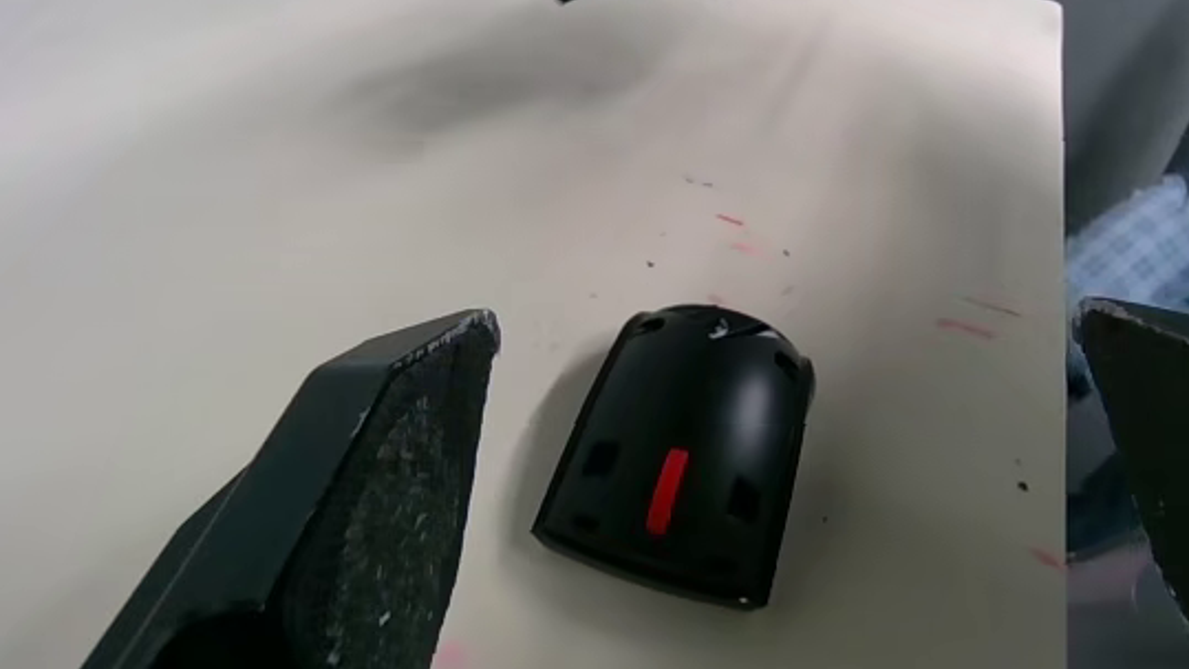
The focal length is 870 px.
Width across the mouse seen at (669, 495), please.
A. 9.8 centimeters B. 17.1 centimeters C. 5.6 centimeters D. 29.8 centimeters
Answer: C
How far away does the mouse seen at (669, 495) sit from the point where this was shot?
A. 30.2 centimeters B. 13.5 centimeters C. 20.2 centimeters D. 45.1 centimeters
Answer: C
